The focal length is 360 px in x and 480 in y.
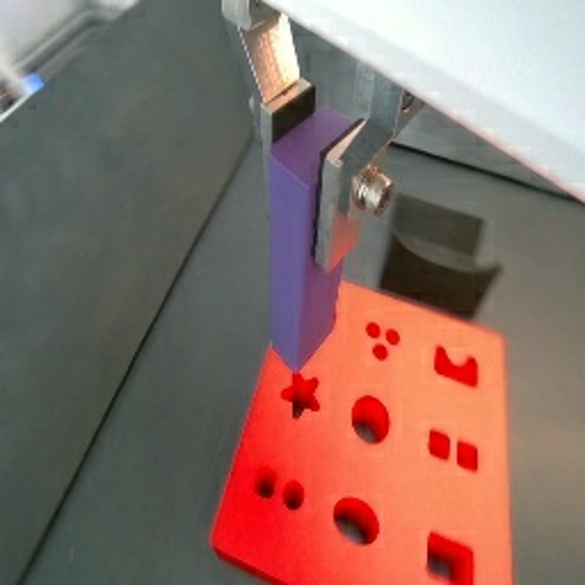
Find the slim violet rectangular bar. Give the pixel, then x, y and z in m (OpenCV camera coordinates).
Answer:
[302,252], at (0.007, -0.012, 0.137)

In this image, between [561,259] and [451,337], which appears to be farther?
[561,259]

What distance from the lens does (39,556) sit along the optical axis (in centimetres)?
31.5

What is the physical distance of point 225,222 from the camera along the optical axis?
509mm

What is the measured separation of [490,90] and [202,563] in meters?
0.344

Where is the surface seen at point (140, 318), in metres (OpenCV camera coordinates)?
(-0.167, 0.021, 0.410)

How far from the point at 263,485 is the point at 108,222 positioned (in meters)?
0.259

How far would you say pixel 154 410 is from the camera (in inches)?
14.94

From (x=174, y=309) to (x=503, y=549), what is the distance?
373 mm

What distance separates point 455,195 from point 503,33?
1.765 ft

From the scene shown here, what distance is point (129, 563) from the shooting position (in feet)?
1.030

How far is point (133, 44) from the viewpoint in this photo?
16.08 inches

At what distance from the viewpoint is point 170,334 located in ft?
1.387

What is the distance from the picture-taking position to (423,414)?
330mm

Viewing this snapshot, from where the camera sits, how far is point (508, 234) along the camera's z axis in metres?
0.508

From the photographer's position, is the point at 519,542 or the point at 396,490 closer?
the point at 396,490

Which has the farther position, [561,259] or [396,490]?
[561,259]

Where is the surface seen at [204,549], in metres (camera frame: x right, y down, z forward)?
(-0.073, 0.172, 0.320)
